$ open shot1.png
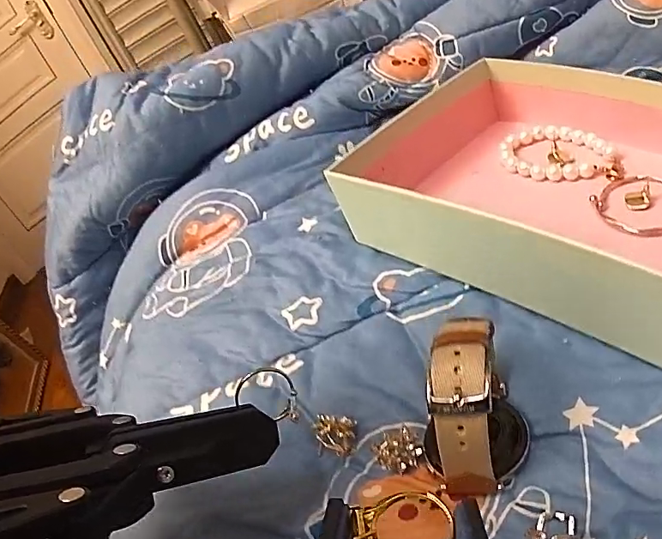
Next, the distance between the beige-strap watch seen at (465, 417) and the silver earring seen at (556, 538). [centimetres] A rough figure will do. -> It's about 5 cm.
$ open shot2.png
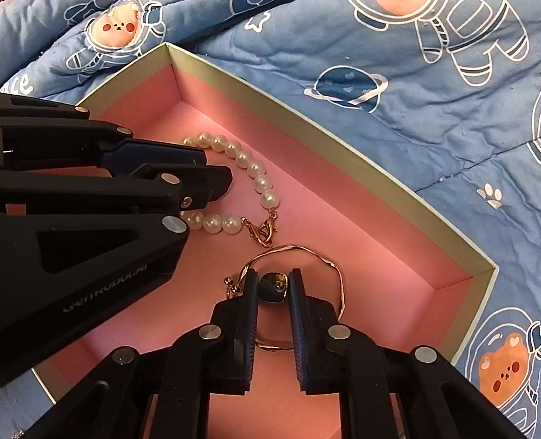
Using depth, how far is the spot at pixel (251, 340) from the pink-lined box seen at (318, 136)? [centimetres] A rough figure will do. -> Looks like 8 cm.
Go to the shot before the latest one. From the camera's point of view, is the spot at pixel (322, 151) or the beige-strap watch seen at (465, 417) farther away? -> The spot at pixel (322, 151), I'd say.
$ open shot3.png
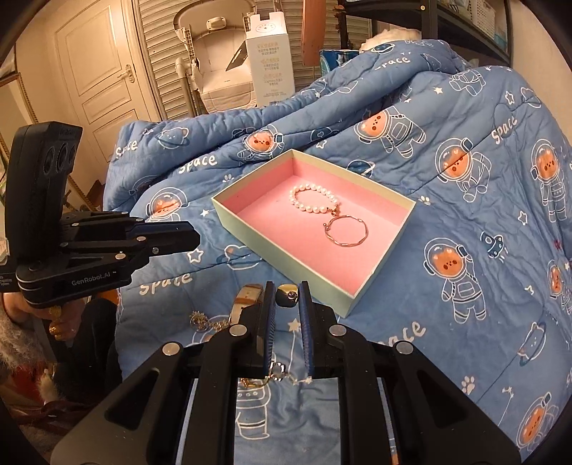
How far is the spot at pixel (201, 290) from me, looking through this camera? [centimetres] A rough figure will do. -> Roughly 23 cm.
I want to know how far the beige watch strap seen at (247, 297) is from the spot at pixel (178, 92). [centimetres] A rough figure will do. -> Around 144 cm, point to point.
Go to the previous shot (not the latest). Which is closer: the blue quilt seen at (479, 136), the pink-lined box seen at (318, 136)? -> The pink-lined box is nearer.
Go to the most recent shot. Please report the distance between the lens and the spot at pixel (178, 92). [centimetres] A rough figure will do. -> About 106 cm.
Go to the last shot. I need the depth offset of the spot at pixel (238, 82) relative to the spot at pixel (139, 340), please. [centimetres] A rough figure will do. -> I'd say 80 cm.
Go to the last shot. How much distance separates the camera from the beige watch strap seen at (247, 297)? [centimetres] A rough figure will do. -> I'd say 17 cm.
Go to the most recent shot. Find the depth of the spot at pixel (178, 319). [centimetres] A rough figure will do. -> Roughly 20 cm from the viewpoint.
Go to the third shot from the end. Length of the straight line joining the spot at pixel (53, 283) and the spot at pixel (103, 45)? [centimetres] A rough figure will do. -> 123 cm or so.
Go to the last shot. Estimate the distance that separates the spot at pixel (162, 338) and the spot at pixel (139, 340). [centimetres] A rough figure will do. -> Estimated: 3 cm.
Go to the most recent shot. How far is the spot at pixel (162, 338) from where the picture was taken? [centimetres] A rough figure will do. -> Looks like 18 cm.
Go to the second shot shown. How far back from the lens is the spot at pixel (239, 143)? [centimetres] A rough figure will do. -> Maybe 15 cm.
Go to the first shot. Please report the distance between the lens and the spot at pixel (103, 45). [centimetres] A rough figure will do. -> Depth: 135 cm.
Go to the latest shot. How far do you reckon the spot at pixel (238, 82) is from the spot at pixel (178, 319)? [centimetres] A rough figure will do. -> Roughly 120 cm in a straight line.
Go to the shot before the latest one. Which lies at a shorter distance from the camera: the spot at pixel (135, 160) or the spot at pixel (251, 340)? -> It looks like the spot at pixel (251, 340) is nearer.
